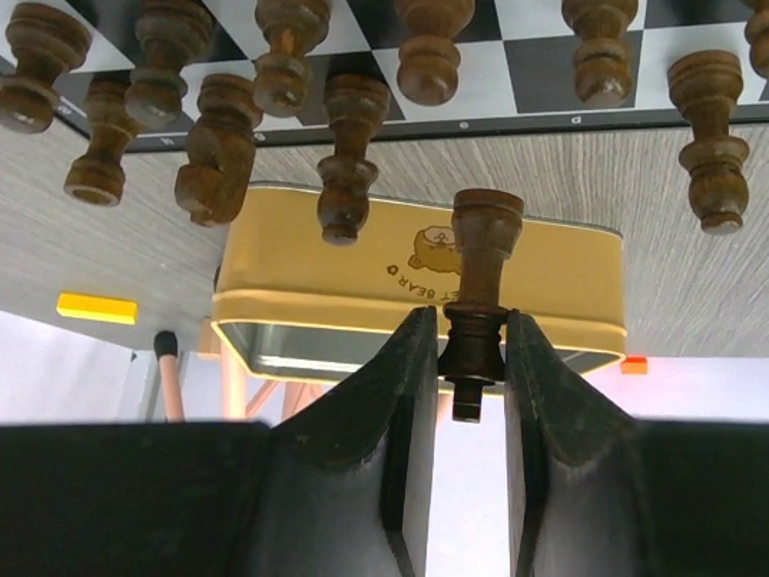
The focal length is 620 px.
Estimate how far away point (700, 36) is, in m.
0.139
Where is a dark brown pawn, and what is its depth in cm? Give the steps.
Pixel: (46, 33)
Edge pixels: (11, 130), (59, 10)
Size in the image = √((59 − 11)² + (130 − 10)²) = 129 px
True size ≈ 3.0 cm
Depth = focal length × true size / size in the image = 620 × 3.0 / 129 = 14.4 cm
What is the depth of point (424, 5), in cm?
12.0
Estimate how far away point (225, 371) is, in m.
0.363
